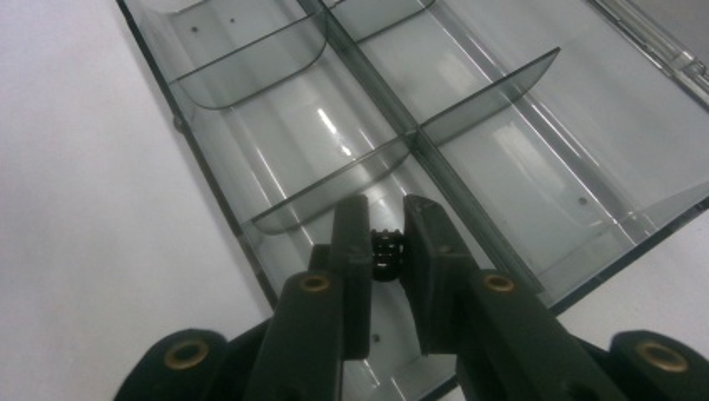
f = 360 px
Work out how far the point at (x=71, y=204) is from the camera's viewpoint.
Answer:
Looks like 13.8 cm.
Camera-to-point at (x=654, y=107) range?
Answer:
It's roughly 14.5 cm from the lens.
How far is the point at (x=684, y=171) to the point at (x=71, y=204)?
Answer:
~23.4 cm
Could you work out the distance between the point at (x=504, y=30) and the point at (x=224, y=162)?
Answer:
They're about 13.1 cm apart.
How far off is the point at (x=224, y=162) from whoever took this picture?
Answer:
I'd say 14.2 cm.
